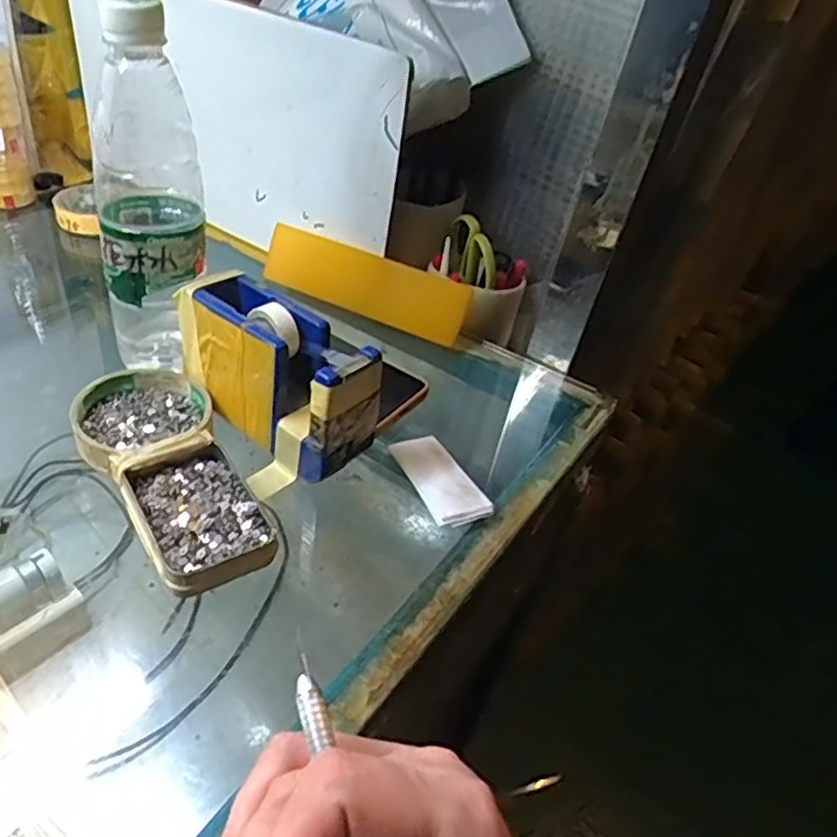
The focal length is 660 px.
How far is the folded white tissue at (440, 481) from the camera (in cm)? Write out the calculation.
Opposite edges: (415, 438), (470, 523)
Actual span ≈ 6.2 cm
Span in pixels = √((470 − 415)² + (523 − 438)²) = 101 px
Distance from the camera = focal length × actual span / span in pixels = 660 × 6.2 / 101 = 40.5 cm
